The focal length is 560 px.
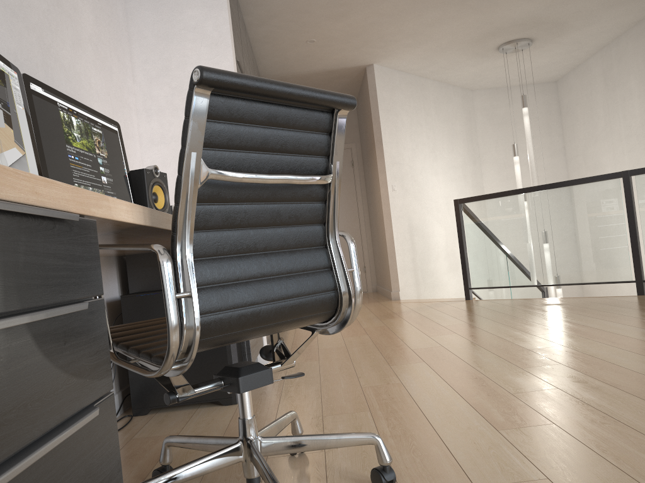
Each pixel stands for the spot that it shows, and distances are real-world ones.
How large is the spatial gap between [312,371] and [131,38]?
2211mm

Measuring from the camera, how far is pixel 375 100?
6.37 metres

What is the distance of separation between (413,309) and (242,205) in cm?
416

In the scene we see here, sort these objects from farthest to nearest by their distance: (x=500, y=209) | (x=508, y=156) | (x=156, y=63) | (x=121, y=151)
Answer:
(x=508, y=156) > (x=500, y=209) > (x=156, y=63) > (x=121, y=151)

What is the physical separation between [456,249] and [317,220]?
6.09m

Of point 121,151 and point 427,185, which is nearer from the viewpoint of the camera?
point 121,151

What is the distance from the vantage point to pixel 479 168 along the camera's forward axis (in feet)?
26.0

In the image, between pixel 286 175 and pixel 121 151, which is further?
pixel 121 151

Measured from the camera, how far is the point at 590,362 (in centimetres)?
246

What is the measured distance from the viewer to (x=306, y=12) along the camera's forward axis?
481cm

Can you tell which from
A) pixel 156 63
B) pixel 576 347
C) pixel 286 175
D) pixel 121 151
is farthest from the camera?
pixel 156 63

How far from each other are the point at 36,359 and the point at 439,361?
2392 mm

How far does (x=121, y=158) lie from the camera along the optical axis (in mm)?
2398

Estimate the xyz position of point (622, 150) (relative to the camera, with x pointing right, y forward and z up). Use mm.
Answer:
(3523, 6570, 1070)

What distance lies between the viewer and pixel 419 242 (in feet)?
21.8

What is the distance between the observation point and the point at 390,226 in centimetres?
633

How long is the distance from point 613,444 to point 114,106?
2656 millimetres

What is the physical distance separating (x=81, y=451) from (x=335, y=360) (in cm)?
247

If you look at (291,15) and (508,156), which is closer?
(291,15)

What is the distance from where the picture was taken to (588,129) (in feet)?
23.8

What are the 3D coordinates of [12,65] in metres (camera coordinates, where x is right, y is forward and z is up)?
(-0.93, 1.68, 0.53)

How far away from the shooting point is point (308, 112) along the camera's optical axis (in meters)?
1.33

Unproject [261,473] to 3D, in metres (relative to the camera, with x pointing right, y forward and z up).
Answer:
(-0.13, 1.23, -0.51)
